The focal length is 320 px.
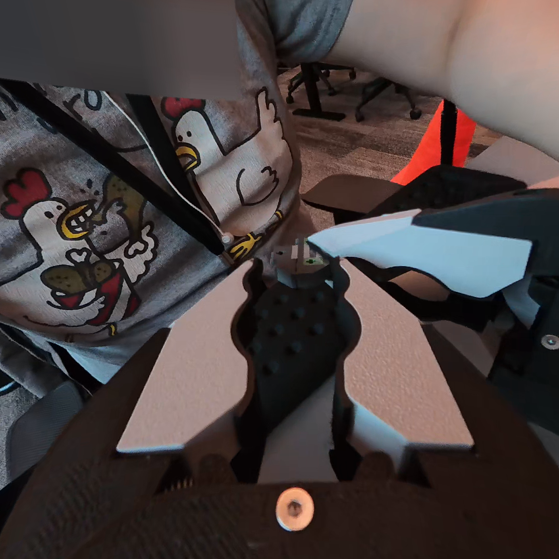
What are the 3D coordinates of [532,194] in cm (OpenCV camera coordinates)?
(7.9, -2.7, 9.5)

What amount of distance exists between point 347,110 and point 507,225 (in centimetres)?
272.6

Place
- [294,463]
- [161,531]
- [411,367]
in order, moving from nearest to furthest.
[161,531], [411,367], [294,463]

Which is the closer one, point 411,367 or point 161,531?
point 161,531

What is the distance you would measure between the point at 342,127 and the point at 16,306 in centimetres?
240.5

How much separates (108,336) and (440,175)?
36.1cm

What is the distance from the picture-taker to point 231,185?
287 mm

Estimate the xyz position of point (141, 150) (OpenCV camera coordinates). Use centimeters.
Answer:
(-10.3, -9.8, 25.3)

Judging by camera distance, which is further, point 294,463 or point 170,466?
point 294,463

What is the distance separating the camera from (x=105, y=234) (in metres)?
0.26

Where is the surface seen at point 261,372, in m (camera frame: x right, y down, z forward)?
(-0.012, 0.065, 0.222)

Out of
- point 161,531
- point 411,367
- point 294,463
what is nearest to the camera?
point 161,531

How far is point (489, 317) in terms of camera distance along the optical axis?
0.426ft

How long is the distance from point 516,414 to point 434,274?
0.225 feet

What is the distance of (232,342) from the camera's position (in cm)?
8.9

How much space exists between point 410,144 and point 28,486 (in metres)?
2.12

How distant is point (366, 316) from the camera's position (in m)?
0.10

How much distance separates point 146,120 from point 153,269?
11.4 centimetres

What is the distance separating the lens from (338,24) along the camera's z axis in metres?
0.27

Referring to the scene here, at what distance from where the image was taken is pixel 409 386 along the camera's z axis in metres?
0.07

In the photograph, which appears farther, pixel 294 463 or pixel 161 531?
pixel 294 463

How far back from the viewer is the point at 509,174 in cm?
31.8

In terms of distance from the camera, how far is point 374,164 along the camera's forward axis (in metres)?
1.80
